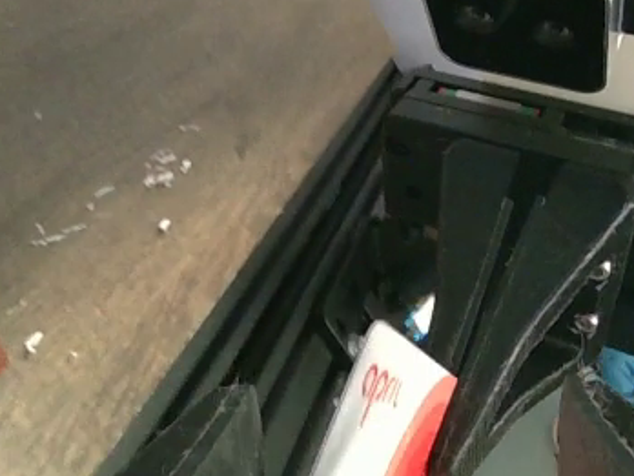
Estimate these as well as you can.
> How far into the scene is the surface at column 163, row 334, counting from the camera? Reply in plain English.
Close to 34.2cm.
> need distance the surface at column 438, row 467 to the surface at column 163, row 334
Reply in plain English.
21.3cm or so.
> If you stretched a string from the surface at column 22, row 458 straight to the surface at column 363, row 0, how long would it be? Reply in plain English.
Just about 51.1cm.
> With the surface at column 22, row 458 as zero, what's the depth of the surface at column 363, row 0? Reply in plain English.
Around 38.6cm, I think.
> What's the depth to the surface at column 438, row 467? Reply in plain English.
Around 15.1cm.
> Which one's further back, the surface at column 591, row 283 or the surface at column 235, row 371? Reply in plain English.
The surface at column 235, row 371 is deeper.
